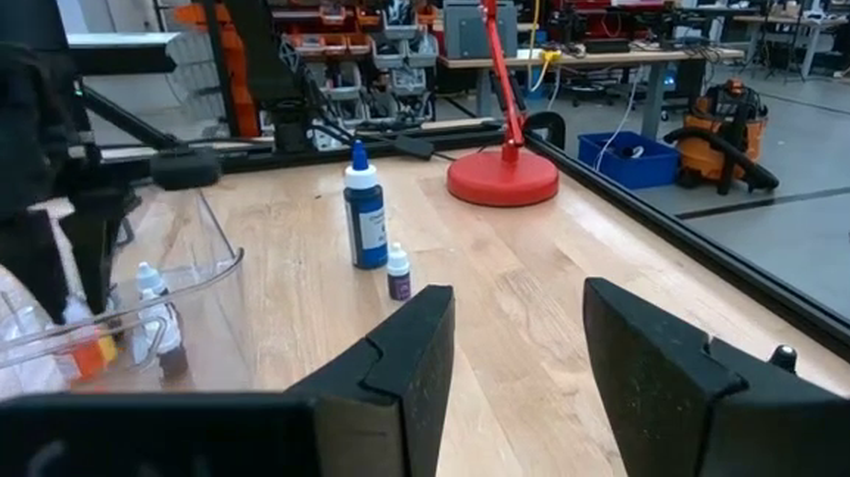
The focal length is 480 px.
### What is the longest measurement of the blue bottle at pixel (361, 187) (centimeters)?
12.1 centimeters

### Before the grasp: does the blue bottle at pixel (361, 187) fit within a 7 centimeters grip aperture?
yes

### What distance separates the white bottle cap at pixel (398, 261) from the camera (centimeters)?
40.4 centimeters

